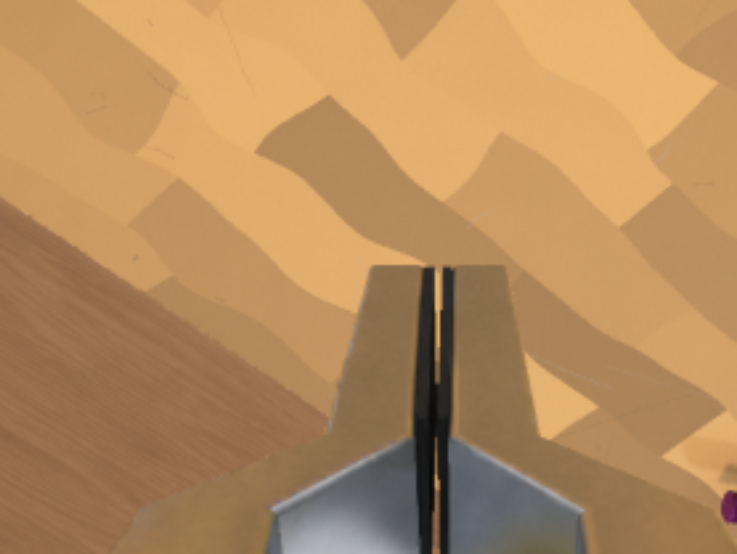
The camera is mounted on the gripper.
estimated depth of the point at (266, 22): 23.4 cm
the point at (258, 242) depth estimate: 26.4 cm
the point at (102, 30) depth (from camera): 23.7 cm
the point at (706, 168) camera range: 24.6 cm
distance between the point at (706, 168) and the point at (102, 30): 12.8 cm
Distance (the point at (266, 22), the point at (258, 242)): 5.3 cm
